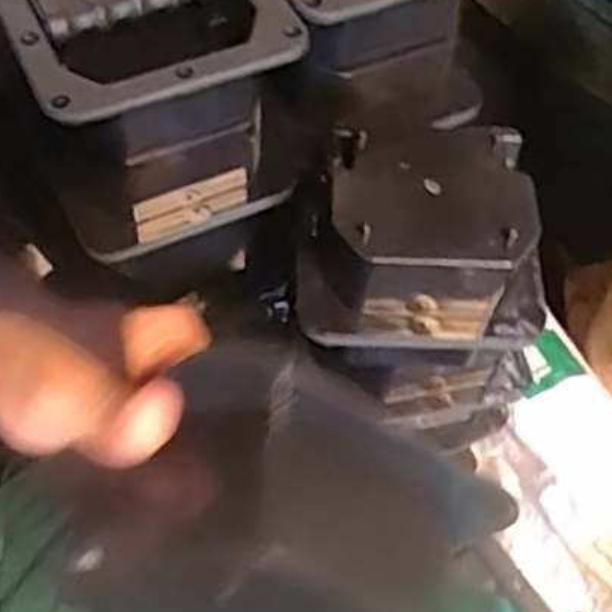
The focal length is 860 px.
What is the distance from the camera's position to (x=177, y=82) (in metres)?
0.456

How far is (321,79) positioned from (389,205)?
0.406 feet

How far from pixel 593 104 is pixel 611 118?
3.3 cm

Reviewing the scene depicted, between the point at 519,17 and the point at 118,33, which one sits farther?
the point at 519,17

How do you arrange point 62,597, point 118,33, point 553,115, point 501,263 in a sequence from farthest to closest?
point 553,115
point 118,33
point 501,263
point 62,597

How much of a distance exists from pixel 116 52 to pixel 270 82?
10.4cm

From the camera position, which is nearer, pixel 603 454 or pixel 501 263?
pixel 501 263

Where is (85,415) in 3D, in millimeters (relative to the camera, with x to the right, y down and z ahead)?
(-73, 36, 278)

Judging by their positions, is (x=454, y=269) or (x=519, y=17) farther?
(x=519, y=17)

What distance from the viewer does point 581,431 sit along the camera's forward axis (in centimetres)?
84.7

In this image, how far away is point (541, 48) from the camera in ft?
4.240

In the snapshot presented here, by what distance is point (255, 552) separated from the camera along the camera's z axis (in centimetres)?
24.8

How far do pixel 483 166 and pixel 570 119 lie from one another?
80.4 centimetres

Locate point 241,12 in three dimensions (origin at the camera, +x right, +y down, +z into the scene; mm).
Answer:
(-40, -178, 532)

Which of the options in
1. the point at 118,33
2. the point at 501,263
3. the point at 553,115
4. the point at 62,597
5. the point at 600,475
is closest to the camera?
the point at 62,597

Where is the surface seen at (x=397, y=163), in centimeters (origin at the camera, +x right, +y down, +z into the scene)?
(5.3, -8.4, 52.1)

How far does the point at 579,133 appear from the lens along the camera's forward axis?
1.260 m

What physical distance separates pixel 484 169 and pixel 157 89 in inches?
7.78

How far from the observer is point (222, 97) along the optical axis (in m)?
0.570

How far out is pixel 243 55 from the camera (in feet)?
1.528

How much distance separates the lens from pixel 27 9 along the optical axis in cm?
48.4

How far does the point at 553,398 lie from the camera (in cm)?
86.6

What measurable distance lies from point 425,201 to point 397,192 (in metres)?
0.017
